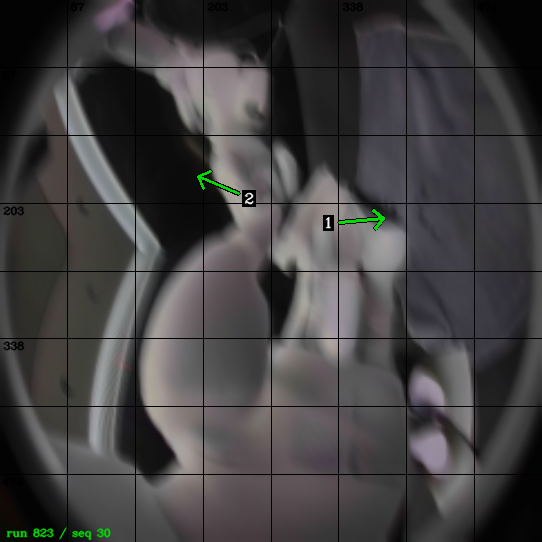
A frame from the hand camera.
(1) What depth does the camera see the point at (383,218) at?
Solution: The point at (383,218) sits about 211 millimeters away.
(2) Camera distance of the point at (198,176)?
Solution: Around 886 millimeters.
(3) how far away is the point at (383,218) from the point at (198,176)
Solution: Somewhere around 1058 millimeters.
